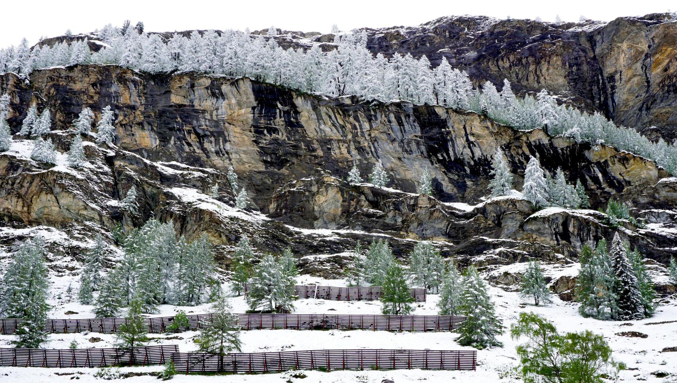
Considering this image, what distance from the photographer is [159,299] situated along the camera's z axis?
5619cm

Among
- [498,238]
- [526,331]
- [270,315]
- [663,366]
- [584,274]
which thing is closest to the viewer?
[526,331]

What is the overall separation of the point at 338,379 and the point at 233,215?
50527mm

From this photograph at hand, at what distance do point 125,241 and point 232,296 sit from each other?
16.2 meters

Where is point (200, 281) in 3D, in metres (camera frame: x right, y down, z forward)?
(-16.10, 10.58, 57.03)

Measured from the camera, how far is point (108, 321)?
152 ft

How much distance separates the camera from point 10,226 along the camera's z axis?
70250 millimetres

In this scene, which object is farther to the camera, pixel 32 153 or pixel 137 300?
pixel 32 153

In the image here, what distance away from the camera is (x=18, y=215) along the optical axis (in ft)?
236

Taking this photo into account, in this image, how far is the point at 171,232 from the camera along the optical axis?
62.9 meters

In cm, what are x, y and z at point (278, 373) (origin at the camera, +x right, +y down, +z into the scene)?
(-413, 1261, 3381)

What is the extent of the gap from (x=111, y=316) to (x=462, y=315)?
114ft

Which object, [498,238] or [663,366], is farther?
[498,238]

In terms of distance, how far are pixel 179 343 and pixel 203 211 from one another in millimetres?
38681

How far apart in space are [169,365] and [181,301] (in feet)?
80.4

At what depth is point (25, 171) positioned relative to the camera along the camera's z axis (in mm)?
75438

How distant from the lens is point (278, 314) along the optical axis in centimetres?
4947

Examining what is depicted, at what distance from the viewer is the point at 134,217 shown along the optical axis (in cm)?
7806

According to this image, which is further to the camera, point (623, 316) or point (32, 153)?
point (32, 153)

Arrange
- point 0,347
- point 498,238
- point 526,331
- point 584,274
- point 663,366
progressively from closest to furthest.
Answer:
point 526,331
point 663,366
point 0,347
point 584,274
point 498,238

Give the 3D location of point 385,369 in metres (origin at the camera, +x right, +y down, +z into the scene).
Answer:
(3.38, 12.71, 34.75)

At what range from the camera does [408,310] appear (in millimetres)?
51250

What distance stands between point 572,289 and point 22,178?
80.9 m
